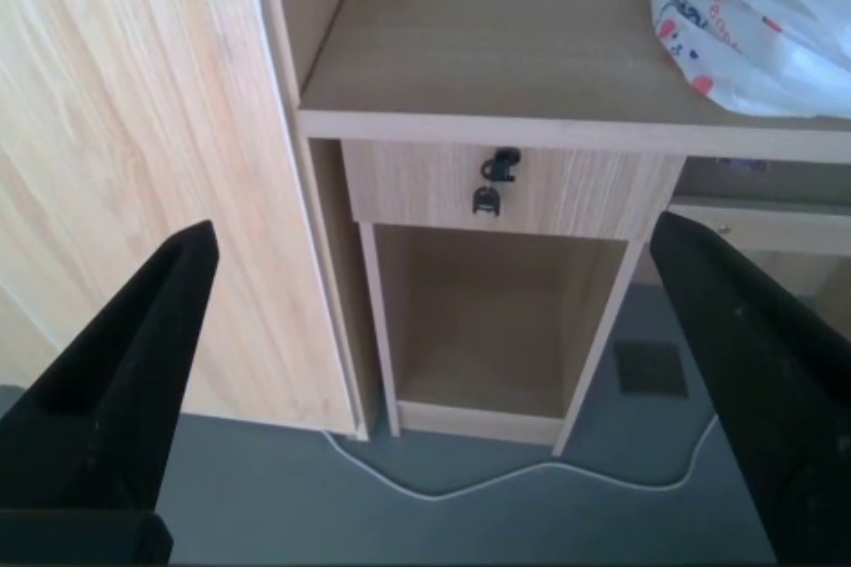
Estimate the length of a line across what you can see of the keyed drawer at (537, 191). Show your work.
Actual span ≈ 28.0 cm
Endpoints: (348, 181), (668, 198)
Span in pixels = √((668 − 348)² + (198 − 181)²) = 320 px
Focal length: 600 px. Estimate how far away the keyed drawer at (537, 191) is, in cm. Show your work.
Depth = focal length × actual span ÷ span in pixels = 600 × 28.0 ÷ 320 = 52.5 cm
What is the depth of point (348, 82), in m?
0.506
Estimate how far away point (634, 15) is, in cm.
54.4
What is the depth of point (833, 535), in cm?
7.9
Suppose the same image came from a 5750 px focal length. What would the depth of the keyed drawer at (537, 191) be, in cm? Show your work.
Depth = focal length × actual span ÷ span in pixels = 5750 × 28.0 ÷ 320 = 503.1 cm
